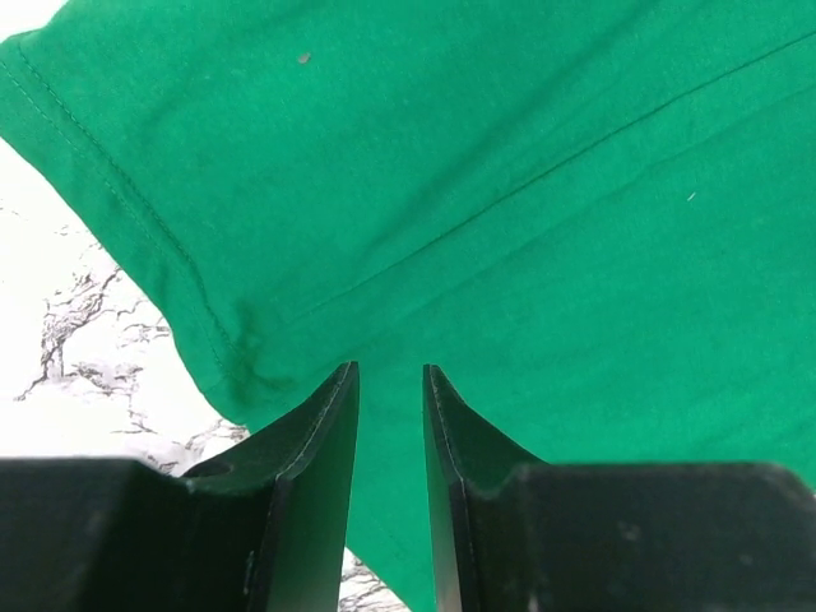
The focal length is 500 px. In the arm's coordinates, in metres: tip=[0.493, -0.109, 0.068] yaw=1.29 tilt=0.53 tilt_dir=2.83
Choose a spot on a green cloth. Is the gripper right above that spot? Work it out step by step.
Green cloth: pixel (551, 200)
Spot straight below the gripper: (392, 326)
Offset right in the picture ≈ 0.055 m
Offset up in the picture ≈ 0.046 m
Picture right, in the arm's axes = (cos(yaw), sin(yaw)) = (cos(1.29), sin(1.29)) = (0.277, 0.961)
Picture up, in the arm's axes = (-sin(yaw), cos(yaw)) = (-0.961, 0.277)
Move = offset right × picture right + offset up × picture up = 0.055 × (0.277, 0.961) + 0.046 × (-0.961, 0.277) = (-0.029, 0.066) m
Goal = tip + move = (0.493, -0.109) + (-0.029, 0.066) = (0.464, -0.043) m
Distance to move = √((-0.029)² + 0.066²) = 0.072 m
Lined up (within 0.02 m)? 0.072 ≥ 0.02, so no
